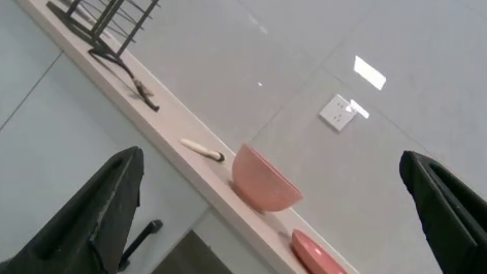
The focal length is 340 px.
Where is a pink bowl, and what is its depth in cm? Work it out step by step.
Pixel: (261, 185)
Edges: (233, 161), (285, 208)
Size in the image = √((285 − 233)² + (208 − 161)²) = 70 px
True size ≈ 12.2 cm
Distance from the camera = focal length × true size ÷ size in the image = 340 × 12.2 ÷ 70 = 59.3 cm
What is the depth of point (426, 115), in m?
0.962
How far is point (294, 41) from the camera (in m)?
1.077
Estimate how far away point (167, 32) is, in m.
1.194
